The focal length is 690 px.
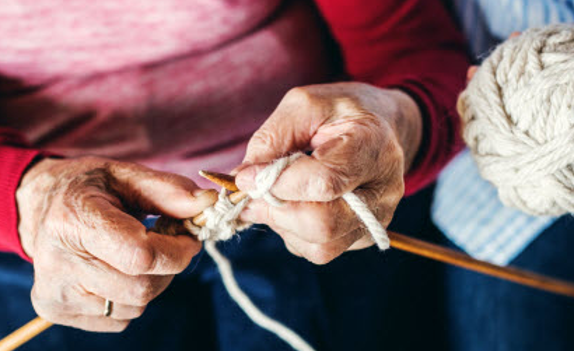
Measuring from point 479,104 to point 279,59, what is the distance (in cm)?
26

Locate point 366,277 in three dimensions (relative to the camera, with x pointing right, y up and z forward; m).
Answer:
(0.08, -0.11, 0.73)

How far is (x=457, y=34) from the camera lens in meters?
0.76

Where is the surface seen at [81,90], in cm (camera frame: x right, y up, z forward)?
(-21, 9, 73)

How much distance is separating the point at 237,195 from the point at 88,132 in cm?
31

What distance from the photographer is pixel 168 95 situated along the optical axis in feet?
2.41

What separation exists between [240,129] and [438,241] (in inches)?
10.3

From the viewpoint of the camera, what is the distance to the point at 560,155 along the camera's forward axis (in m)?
0.54

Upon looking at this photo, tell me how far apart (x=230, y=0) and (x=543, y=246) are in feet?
1.41

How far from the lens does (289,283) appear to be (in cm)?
71

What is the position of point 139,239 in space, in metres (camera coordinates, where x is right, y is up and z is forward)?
(-0.10, -0.04, 0.47)

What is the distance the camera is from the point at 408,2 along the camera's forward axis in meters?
0.72

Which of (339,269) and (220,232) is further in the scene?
(339,269)

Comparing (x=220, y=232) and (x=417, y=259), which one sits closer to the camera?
(x=220, y=232)

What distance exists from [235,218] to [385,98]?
180mm

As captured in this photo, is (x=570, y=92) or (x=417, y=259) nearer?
(x=570, y=92)

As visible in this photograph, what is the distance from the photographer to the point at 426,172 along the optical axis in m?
0.67

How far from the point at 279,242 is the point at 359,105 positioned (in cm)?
24

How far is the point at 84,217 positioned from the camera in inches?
19.2

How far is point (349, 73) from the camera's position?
78cm

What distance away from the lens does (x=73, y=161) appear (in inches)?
22.1
